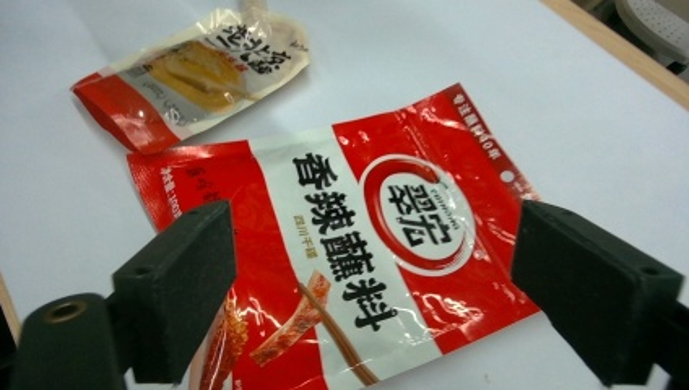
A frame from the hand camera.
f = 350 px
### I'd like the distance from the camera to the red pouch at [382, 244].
The range from the camera to the red pouch at [382, 244] is 202 mm.

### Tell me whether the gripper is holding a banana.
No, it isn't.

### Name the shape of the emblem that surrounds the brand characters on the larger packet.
Round, like a circle

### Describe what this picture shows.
Two red and white food packets with Chinese writing lie on a white surface, with black gripper fingers reaching in from the bottom corners.

